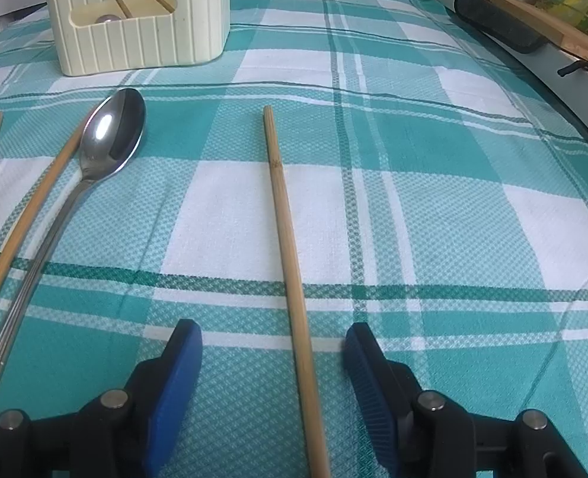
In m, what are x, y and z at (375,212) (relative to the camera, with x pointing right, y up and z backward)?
(0.040, 0.013, -0.174)

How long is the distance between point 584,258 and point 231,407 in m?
0.202

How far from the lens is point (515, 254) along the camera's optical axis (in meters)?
0.162

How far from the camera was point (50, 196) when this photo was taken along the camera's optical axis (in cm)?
16.5

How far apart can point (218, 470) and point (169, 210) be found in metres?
0.116

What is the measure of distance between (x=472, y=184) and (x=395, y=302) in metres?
0.102

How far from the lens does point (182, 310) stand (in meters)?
0.131

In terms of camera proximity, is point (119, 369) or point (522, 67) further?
point (522, 67)

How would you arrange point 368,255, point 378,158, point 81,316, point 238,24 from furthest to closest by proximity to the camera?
point 238,24 → point 378,158 → point 368,255 → point 81,316

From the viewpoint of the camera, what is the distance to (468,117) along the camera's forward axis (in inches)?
9.96

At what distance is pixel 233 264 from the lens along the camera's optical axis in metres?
0.147

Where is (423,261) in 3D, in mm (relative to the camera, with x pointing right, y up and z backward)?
(58, -10, -155)

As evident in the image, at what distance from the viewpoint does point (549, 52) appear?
29.5 cm

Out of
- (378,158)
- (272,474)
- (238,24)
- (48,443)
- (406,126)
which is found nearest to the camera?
(48,443)

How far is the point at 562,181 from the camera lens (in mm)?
211

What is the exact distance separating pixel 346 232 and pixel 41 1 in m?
0.902

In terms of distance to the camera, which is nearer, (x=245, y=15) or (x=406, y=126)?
(x=406, y=126)

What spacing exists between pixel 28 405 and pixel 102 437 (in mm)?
69

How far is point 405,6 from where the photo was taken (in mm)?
525

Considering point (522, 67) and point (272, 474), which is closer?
point (272, 474)

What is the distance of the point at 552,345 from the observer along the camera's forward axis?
0.128m

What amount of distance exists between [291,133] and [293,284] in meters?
0.109

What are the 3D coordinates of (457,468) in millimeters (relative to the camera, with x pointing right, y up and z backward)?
(32, -44, -55)
